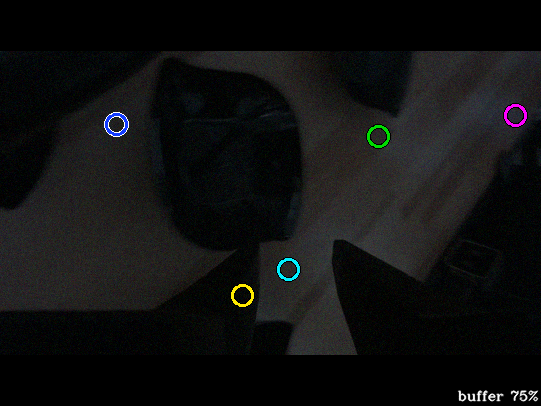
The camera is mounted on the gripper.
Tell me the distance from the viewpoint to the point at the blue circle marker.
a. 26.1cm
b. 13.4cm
b.
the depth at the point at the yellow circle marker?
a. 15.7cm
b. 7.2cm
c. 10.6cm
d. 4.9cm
b.
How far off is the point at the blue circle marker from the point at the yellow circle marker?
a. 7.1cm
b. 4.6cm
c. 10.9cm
c.
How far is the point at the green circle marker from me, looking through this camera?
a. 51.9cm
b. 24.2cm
b.
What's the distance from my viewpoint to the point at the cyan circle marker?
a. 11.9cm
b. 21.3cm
b.
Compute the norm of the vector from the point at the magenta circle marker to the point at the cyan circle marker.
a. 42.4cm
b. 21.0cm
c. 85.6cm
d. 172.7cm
a.
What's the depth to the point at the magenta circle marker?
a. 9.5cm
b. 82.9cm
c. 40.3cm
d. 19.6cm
c.
